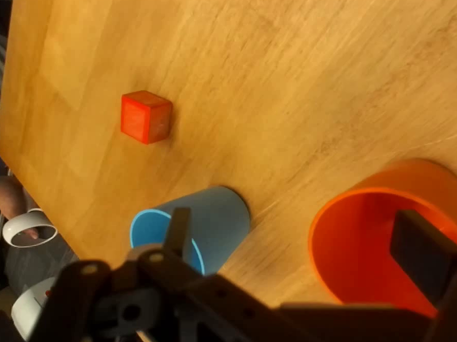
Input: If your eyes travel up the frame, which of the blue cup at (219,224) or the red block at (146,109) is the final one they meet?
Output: the red block
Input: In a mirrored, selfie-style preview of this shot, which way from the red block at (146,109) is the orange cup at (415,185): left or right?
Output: left
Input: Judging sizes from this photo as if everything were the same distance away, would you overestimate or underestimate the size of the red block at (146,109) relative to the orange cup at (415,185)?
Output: underestimate
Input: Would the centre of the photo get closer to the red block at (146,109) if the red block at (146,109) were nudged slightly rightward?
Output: yes
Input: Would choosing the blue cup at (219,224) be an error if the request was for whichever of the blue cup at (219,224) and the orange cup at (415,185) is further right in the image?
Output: yes
